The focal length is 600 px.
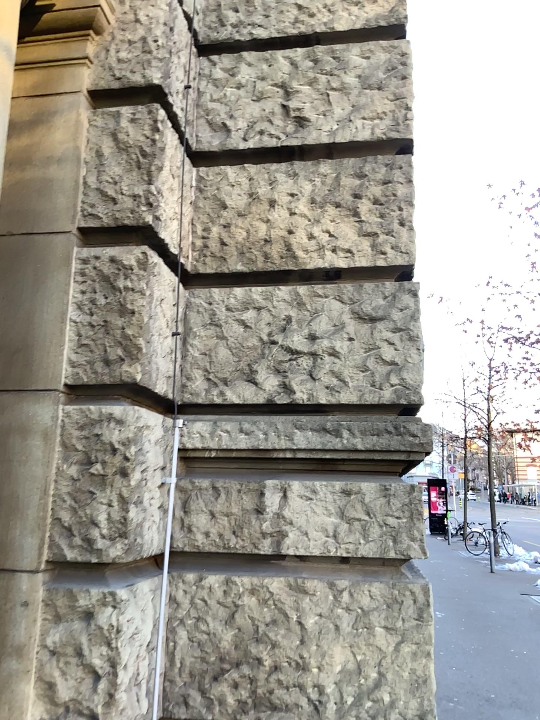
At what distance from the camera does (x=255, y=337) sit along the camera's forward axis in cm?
219

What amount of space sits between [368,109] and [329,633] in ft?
6.21

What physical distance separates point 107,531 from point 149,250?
0.87m

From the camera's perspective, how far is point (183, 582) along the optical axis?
2002 mm

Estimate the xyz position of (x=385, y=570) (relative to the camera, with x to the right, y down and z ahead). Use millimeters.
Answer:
(384, 722, 1973)

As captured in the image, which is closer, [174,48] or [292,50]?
[174,48]

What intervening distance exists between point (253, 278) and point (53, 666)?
55.6 inches

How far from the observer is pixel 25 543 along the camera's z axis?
1693 millimetres

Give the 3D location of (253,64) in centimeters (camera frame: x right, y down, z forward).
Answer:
(-7, -119, 247)

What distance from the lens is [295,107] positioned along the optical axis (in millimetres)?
2387

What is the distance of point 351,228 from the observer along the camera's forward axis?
7.27 feet

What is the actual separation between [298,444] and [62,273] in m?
0.95

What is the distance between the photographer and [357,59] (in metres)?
2.40

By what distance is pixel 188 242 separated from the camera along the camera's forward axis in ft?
7.57

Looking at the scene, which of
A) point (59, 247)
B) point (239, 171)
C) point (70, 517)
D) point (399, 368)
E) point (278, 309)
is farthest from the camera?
point (239, 171)

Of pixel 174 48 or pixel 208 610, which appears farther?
pixel 174 48

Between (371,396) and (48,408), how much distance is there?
3.45 ft

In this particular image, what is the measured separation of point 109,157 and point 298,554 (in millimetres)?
1467

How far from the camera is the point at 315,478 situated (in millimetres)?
2018

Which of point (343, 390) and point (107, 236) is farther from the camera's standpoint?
point (343, 390)

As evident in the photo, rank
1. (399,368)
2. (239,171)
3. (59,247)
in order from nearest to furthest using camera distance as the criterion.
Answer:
(59,247) < (399,368) < (239,171)

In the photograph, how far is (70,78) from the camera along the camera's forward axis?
6.73 feet

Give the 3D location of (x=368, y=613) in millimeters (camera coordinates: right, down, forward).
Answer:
(315, 826, 1893)
